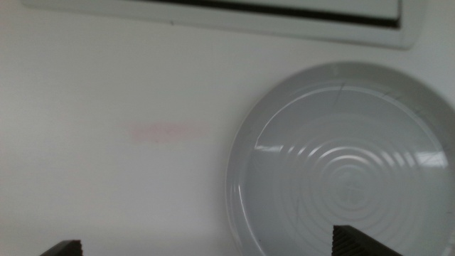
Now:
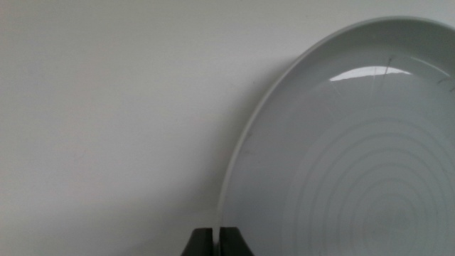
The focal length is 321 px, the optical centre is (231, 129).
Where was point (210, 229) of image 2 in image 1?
on the gripper
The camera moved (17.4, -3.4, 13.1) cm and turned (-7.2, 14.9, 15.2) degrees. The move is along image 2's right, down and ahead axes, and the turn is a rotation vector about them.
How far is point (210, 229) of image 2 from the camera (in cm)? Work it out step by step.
In image 1: it moves with the camera, so can't triangulate
Depth ~ 9.4 cm
